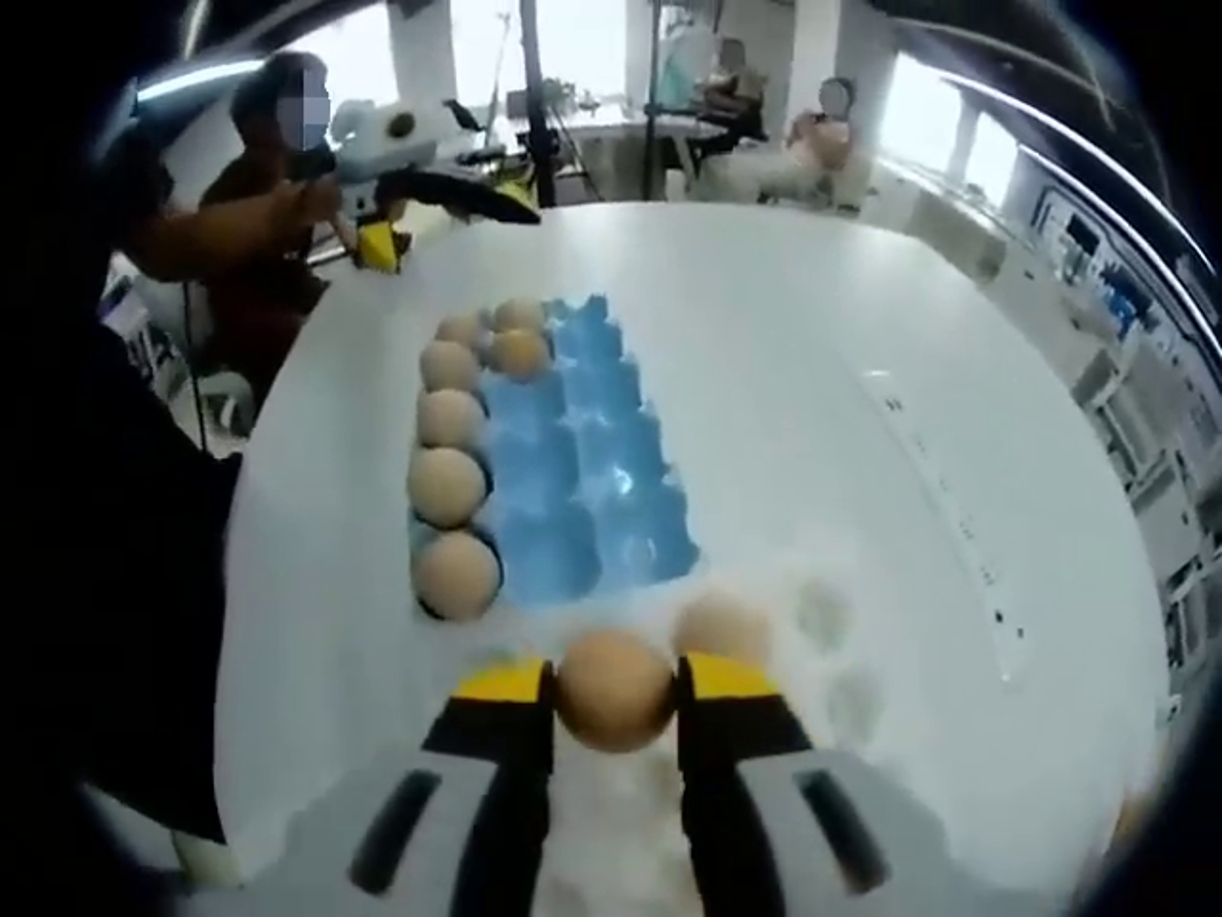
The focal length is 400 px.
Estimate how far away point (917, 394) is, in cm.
30.3
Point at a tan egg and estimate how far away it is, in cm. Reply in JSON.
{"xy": [455, 568], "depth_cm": 16.3}
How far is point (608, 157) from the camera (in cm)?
192.5
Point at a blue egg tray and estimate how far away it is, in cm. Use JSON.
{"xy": [583, 516], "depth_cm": 19.4}
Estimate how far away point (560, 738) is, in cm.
14.0
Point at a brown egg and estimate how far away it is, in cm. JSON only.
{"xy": [613, 679], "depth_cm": 9.6}
